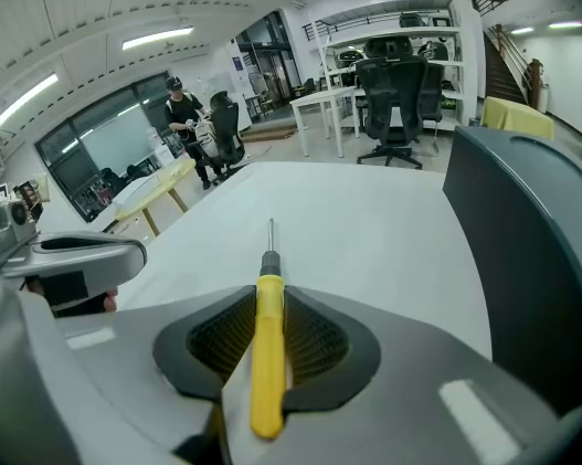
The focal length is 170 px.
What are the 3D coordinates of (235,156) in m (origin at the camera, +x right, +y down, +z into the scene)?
(-0.670, -0.929, 1.832)

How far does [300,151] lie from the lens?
2360 mm

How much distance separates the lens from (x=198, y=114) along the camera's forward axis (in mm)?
1724

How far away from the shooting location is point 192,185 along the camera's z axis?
256.0 cm

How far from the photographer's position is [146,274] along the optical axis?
17.3cm

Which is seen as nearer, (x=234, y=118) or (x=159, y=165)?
(x=234, y=118)

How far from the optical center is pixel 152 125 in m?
2.749

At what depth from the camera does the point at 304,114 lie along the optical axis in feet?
12.615

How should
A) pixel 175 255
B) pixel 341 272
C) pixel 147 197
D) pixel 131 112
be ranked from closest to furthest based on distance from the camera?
pixel 341 272 → pixel 175 255 → pixel 147 197 → pixel 131 112

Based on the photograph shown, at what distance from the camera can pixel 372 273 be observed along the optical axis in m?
0.121

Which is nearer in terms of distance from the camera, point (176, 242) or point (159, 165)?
point (176, 242)

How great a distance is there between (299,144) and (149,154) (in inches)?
145.56

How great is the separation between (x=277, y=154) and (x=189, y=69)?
11.754 feet

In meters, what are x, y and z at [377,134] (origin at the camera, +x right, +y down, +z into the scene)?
(0.740, -0.788, 1.180)

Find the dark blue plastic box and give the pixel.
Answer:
(539, 264)

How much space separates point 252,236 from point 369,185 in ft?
0.493

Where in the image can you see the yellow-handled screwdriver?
[268, 329]

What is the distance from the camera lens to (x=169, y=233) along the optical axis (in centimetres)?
22.4

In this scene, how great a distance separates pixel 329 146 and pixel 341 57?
4.552 feet
